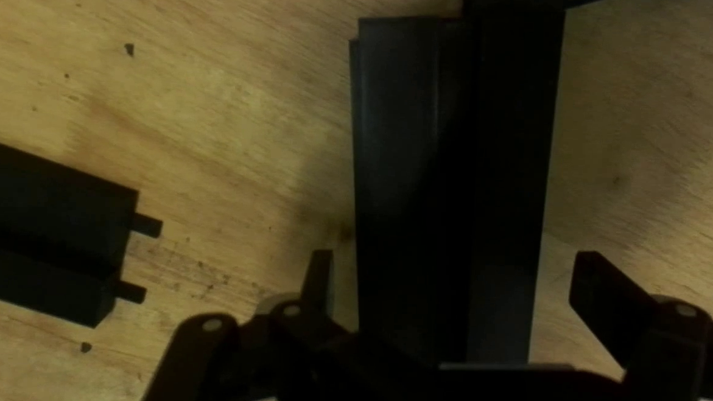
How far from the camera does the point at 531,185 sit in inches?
5.81

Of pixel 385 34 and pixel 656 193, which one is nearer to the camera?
pixel 385 34

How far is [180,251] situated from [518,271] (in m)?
0.142

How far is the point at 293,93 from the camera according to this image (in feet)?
0.574

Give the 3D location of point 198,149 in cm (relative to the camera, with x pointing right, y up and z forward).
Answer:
(-6.4, 2.1, 18.4)

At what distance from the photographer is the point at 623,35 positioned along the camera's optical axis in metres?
0.163

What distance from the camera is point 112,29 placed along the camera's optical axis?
17.0cm

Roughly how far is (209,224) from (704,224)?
21.1cm

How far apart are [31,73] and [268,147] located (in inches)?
3.70

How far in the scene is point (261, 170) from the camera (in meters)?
0.186

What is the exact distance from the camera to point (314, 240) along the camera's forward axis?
0.641 ft

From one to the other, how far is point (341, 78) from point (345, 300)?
0.099 meters

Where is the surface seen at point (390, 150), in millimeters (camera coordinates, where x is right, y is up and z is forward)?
(11, 16, 146)

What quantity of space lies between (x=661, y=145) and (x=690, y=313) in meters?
0.089

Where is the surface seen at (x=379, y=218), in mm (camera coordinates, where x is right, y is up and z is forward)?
(8, -6, 154)

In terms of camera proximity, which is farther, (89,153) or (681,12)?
(89,153)

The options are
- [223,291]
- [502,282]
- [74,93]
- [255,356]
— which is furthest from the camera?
[223,291]

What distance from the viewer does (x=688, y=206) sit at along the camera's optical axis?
0.183 metres

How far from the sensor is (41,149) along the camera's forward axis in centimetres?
18.7

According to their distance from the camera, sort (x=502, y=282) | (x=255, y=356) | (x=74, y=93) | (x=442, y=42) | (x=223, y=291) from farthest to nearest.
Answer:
(x=223, y=291) > (x=74, y=93) > (x=502, y=282) > (x=442, y=42) > (x=255, y=356)

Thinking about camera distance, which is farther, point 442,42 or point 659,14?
point 659,14

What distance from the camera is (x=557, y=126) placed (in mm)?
175

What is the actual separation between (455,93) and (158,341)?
0.179m
